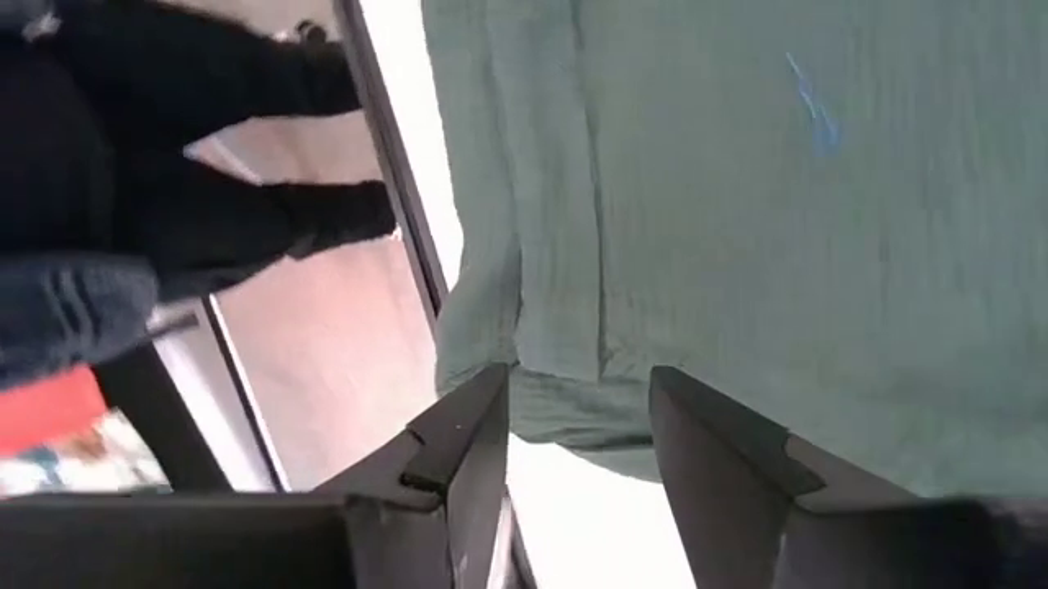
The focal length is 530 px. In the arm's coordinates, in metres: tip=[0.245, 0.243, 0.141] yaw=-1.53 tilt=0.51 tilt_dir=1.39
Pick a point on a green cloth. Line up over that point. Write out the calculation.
Green cloth: at (744, 252)
Where the gripper would land: (706, 269)
Gap right in the picture ≈ 0.014 m
Gap up in the picture ≈ 0.009 m
Picture right, in the arm's axes = (cos(yaw), sin(yaw)) = (cos(-1.53), sin(-1.53)) = (0.041, -0.999)
Picture up, in the arm's axes = (-sin(yaw), cos(yaw)) = (0.999, 0.041)
Move = gap right × picture right + gap up × picture up = 0.014 × (0.041, -0.999) + 0.009 × (0.999, 0.041) = (0.010, -0.014) m
Target = tip + move = (0.245, 0.243) + (0.010, -0.014) = (0.255, 0.229) m
Length of the move = √(0.010² + (-0.014)²) = 0.017 m
Lined up to begin with (within 0.02 m)? 0.017 < 0.02, so yes
